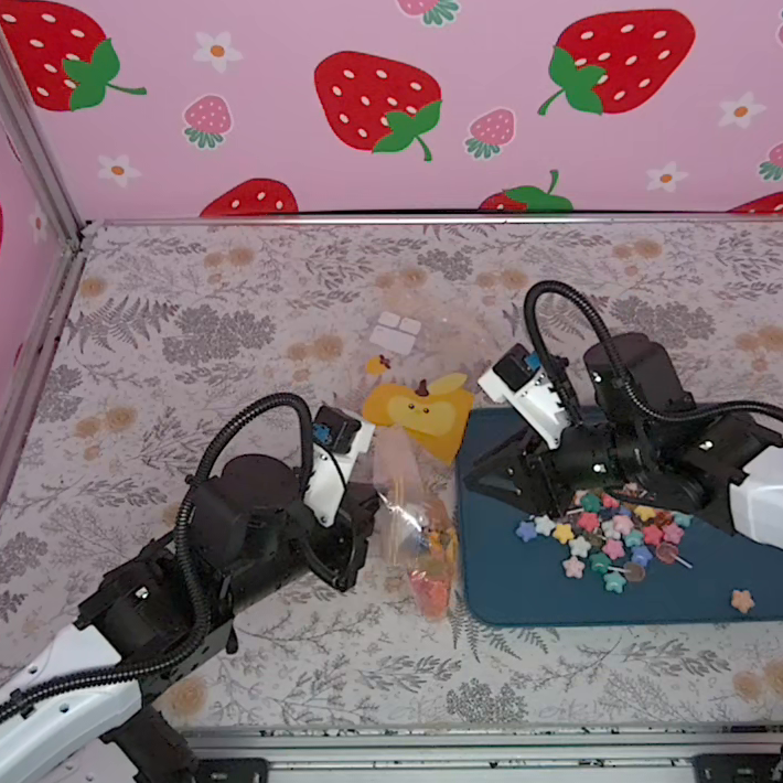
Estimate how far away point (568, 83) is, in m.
1.107
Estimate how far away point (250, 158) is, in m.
1.206
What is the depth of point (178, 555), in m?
0.587
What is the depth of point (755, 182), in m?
1.239
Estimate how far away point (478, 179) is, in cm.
123.4
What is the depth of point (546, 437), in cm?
71.2
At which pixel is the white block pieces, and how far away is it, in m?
(392, 331), 1.069 m
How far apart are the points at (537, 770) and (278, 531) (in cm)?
41.1
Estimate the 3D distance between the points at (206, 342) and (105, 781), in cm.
58.4
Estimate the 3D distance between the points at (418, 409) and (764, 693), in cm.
47.6
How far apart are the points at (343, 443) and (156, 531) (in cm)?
40.3
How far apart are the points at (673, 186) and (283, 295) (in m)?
0.622
